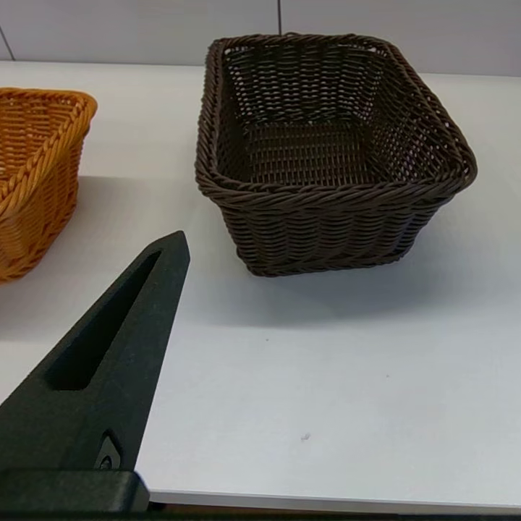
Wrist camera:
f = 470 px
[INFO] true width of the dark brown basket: 197 millimeters.
